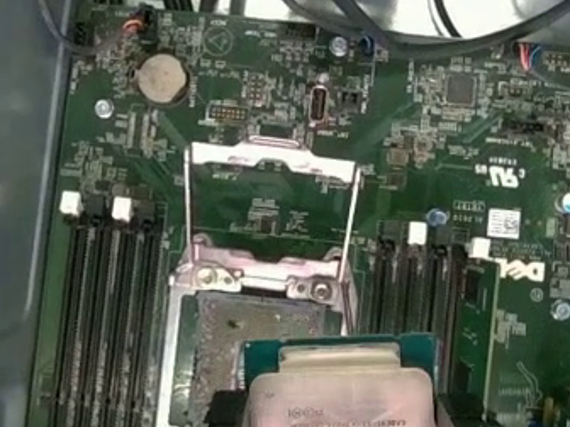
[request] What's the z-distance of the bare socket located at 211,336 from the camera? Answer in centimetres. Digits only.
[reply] 27.6
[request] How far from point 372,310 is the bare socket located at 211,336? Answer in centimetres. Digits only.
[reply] 6.5
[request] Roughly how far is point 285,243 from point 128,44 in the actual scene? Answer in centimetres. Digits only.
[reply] 10.6
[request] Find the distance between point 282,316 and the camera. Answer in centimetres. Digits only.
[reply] 27.4
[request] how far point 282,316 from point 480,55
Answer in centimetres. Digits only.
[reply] 13.4
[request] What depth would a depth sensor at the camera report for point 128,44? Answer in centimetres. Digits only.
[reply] 27.8
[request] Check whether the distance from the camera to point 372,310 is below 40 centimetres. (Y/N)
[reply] Y
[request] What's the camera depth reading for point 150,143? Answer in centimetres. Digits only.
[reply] 27.9
